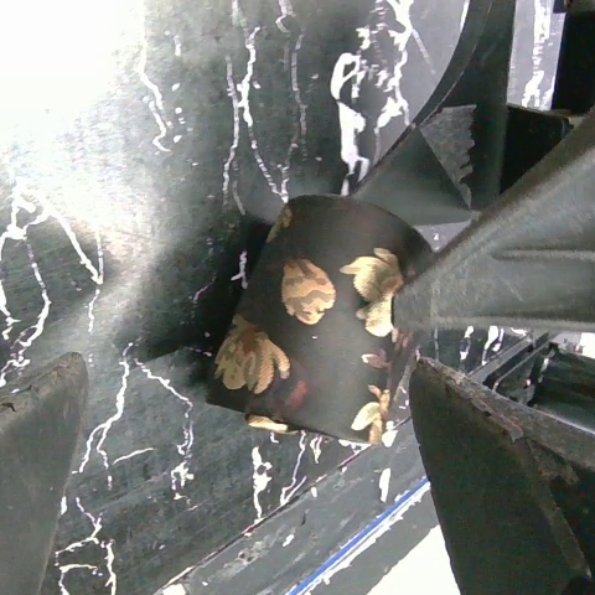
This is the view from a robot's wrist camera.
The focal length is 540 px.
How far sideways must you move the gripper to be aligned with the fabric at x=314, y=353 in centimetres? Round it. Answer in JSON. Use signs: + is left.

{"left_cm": -2}

